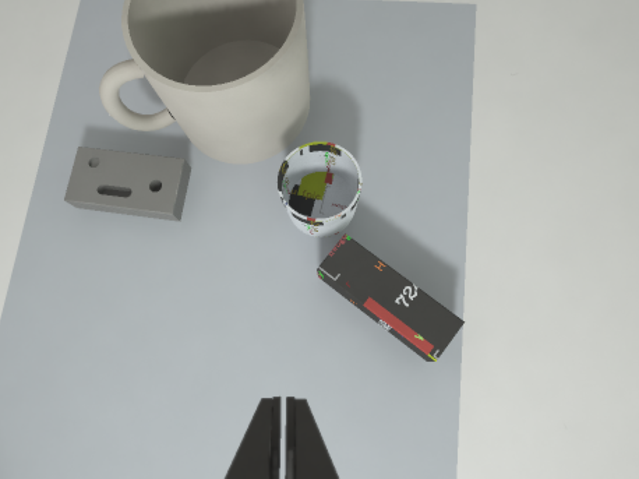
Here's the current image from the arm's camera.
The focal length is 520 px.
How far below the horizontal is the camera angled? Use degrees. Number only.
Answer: 77
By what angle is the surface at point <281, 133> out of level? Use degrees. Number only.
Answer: 89
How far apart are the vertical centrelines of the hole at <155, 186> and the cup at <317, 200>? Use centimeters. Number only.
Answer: 10.0
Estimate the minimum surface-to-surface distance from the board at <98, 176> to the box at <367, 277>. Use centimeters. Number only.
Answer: 9.3
